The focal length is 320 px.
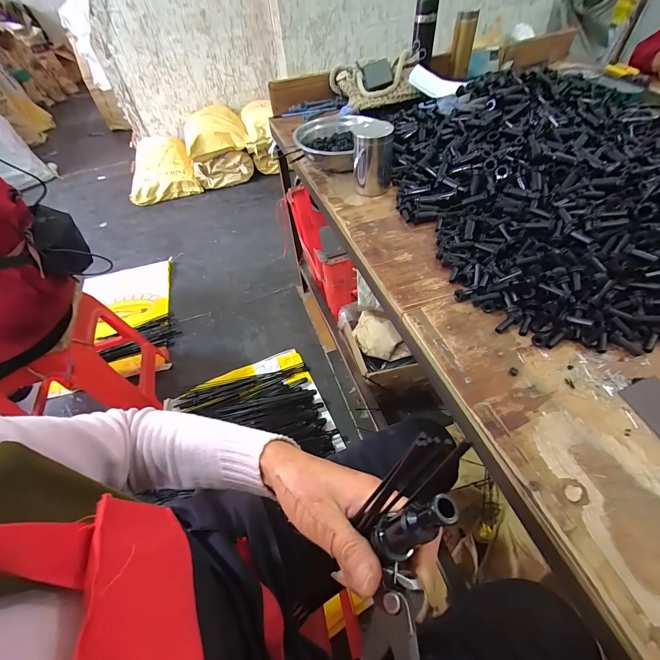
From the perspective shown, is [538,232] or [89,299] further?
[89,299]

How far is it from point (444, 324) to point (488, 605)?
33.1cm

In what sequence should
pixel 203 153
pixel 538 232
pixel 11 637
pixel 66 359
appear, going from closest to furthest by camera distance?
pixel 11 637 → pixel 538 232 → pixel 66 359 → pixel 203 153

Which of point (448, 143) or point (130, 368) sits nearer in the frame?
point (448, 143)

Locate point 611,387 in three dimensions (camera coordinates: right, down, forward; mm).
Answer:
(337, 69, 381)

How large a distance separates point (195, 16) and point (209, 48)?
243mm

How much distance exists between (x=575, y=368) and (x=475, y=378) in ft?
0.41

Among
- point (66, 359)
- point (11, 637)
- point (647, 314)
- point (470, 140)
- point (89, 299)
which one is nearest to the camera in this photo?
point (11, 637)

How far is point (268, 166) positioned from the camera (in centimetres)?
213.9

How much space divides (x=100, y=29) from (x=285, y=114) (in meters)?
1.60

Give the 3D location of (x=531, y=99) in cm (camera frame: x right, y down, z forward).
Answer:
(46.1, -52.5, 72.7)

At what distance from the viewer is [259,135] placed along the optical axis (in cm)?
198.0

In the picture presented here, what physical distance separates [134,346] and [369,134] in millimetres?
1261

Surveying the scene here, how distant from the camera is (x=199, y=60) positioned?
1.99 m

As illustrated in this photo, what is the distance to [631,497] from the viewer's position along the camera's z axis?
1.019 ft

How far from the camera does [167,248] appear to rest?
1814 millimetres

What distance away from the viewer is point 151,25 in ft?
5.89

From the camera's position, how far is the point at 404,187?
2.170 feet

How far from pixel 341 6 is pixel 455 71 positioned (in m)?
1.54

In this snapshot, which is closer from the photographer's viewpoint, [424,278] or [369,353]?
[424,278]

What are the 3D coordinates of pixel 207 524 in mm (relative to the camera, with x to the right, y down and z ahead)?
(-156, 247, 405)

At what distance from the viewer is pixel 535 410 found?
0.37 m

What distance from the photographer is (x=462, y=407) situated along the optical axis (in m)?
0.38
